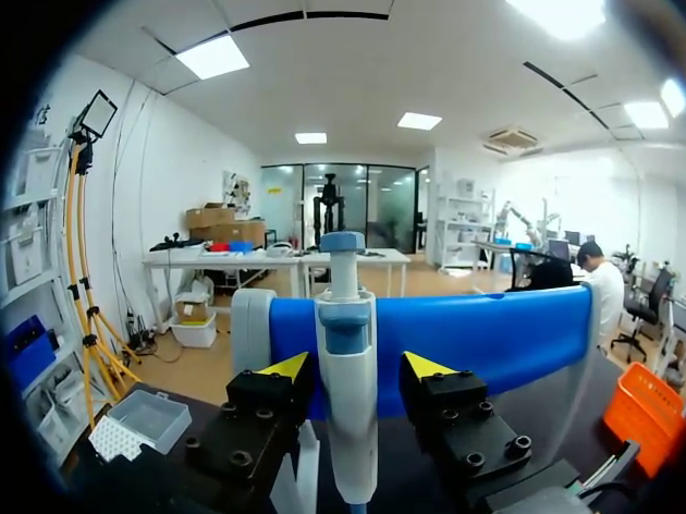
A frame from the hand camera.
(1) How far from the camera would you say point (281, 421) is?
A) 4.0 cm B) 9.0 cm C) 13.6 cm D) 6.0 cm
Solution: D) 6.0 cm
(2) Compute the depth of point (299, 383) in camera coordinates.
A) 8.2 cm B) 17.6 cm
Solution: A) 8.2 cm
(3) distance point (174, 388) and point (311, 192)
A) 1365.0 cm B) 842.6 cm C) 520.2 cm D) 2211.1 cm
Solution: C) 520.2 cm
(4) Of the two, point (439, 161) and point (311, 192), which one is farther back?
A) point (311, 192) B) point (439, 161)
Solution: A) point (311, 192)
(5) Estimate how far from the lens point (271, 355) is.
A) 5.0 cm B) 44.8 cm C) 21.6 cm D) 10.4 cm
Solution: D) 10.4 cm
